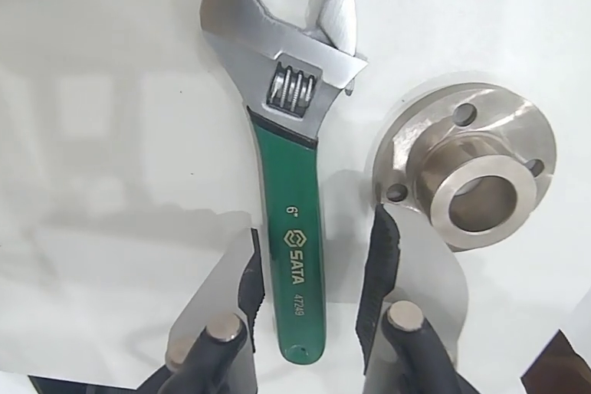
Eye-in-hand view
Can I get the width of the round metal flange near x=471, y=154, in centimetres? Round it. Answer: About 5 centimetres.
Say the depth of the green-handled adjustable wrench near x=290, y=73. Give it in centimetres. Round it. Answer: It's roughly 10 centimetres from the lens.
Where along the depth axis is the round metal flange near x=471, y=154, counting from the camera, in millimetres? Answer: Roughly 97 millimetres.
